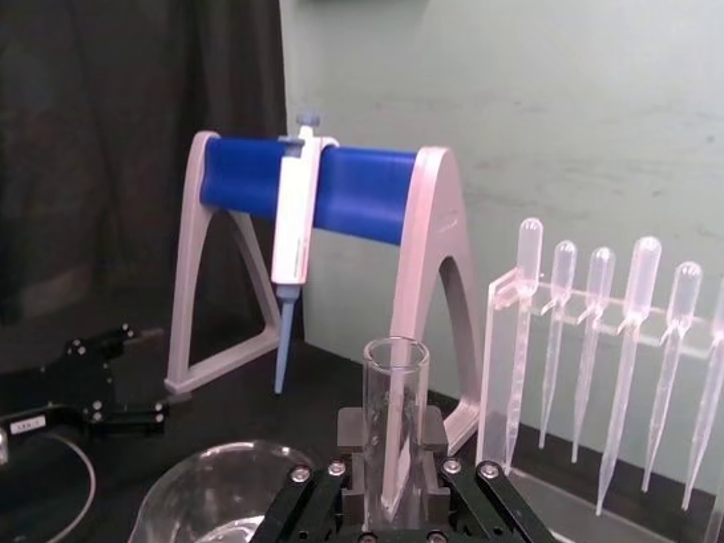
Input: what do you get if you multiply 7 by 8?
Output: 7 times 8 is 56.
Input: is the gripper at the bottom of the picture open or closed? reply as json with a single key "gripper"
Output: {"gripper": "closed"}
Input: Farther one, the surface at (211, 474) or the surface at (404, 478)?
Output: the surface at (211, 474)
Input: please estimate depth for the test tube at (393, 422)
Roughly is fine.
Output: 14 cm
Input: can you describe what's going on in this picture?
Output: a gripper at the bottom is holding a clear glass tube over a dark tabletop. behind it a pipette hangs from a stand with a blue crossbar, with a rack of clear plastic droppers on the right and a glass bowl or beaker at the lower left. part of another black robotic gripper shows at the left edge.
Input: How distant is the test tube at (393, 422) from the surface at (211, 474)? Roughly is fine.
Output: 21 cm
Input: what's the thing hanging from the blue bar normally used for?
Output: measuring and transferring small amounts of liquid
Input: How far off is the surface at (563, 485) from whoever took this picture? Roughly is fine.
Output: 44 cm
